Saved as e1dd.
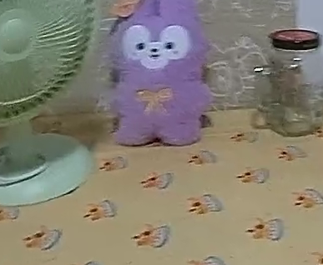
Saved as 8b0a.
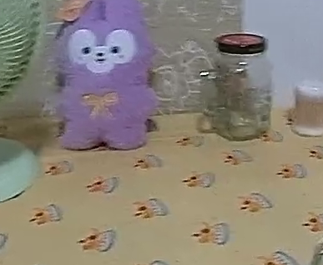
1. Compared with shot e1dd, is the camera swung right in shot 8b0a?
Yes
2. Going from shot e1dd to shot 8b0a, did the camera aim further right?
Yes
